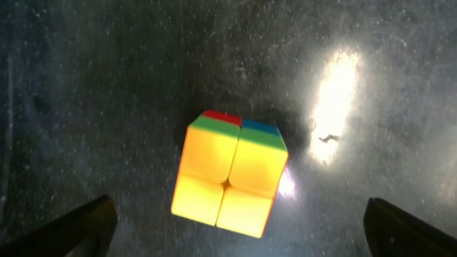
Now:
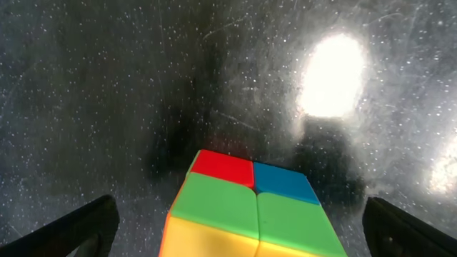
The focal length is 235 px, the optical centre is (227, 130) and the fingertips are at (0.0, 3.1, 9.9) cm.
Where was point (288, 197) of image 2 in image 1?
[260, 131]
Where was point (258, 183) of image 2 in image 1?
[243, 125]
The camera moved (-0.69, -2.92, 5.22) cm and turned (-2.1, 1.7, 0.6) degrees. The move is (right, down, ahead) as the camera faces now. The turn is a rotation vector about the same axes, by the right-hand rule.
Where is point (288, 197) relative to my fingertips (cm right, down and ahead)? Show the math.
Same point in image 1: (260, 131)
Lens distortion: small
With the camera's turn undone = (260, 131) rotated by (2.1, -1.7, -0.6) degrees = (253, 122)
Parallax in y = 122 − 197 = -75 px
Pixels from centre = 122 − 130 = -8 px
Depth = (focal length × move down − pixels from centre × move ahead) ÷ parallax = (235 × (-2.92) − (-8) × 5.22) ÷ (-75) = (-686.2 − (-41.76)) ÷ (-75) = -644.44 ÷ (-75) = 8.6 cm
Right of the camera = (x − centre x) × depth ÷ focal length = (288 − 227) × 8.6 ÷ 235 = 2.2 cm
Down from the camera = (y − centre y) × depth ÷ focal length = (197 − 130) × 8.6 ÷ 235 = 2.5 cm
From the fingertips = (right, down, depth) − fingertips = (2.2, 2.5, 8.6) − (0.0, 3.1, 9.9) = (2.2, -0.6, -1.3) cm
Is that point where the fingertips would close? maybe
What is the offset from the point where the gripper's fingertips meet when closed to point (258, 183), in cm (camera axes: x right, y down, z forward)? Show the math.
Same point in image 1: (243, 125)
Lens distortion: small
With the camera's turn undone = (243, 125) rotated by (2.1, -1.7, -0.6) degrees = (236, 116)
Parallax in y = 116 − 183 = -67 px
Pixels from centre = 116 − 130 = -14 px
Depth = (focal length × move down − pixels from centre × move ahead) ÷ parallax = (235 × (-2.92) − (-14) × 5.22) ÷ (-67) = (-686.2 − (-73.08)) ÷ (-67) = -613.12 ÷ (-67) = 9.2 cm
Right of the camera = (x − centre x) × depth ÷ focal length = (258 − 227) × 9.2 ÷ 235 = 1.2 cm
Down from the camera = (y − centre y) × depth ÷ focal length = (183 − 130) × 9.2 ÷ 235 = 2.1 cm
From the fingertips = (right, down, depth) − fingertips = (1.2, 2.1, 9.2) − (0.0, 3.1, 9.9) = (1.2, -1.0, -0.7) cm
Is that point where the fingertips would close? maybe
